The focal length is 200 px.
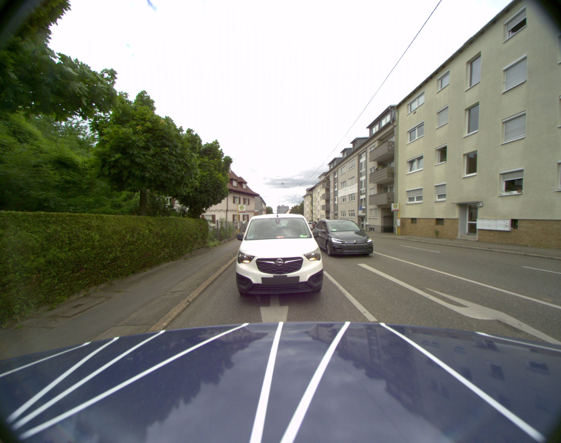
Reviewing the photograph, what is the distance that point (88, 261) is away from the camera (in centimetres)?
385

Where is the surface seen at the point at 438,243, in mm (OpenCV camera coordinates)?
(10784, 1372, 13504)

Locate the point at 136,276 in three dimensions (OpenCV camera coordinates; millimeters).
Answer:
(-3961, 1440, 5385)

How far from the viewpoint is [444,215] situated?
15123 mm

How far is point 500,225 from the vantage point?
445 inches

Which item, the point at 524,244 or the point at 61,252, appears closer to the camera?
the point at 61,252

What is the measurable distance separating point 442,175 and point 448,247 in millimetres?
6296

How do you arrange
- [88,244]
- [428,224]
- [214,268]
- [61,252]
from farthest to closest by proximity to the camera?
1. [428,224]
2. [214,268]
3. [88,244]
4. [61,252]

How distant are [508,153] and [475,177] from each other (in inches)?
82.8

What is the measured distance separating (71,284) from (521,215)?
17892 mm

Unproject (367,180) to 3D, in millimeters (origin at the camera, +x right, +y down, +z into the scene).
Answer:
(12063, -6028, 27712)

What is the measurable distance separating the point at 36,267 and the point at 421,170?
74.0ft

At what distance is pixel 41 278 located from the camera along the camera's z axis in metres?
3.09

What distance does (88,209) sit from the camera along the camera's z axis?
8.81 meters

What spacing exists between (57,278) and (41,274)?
0.26 m

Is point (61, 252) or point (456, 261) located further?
point (456, 261)

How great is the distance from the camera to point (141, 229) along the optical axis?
5.42m

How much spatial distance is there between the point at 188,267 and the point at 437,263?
9.10m

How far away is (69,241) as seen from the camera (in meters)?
3.52

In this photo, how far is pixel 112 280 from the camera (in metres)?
4.52

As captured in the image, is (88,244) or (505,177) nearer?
(88,244)

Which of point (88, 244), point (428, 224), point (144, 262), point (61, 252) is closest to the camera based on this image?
point (61, 252)

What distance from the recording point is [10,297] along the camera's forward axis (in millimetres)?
2770
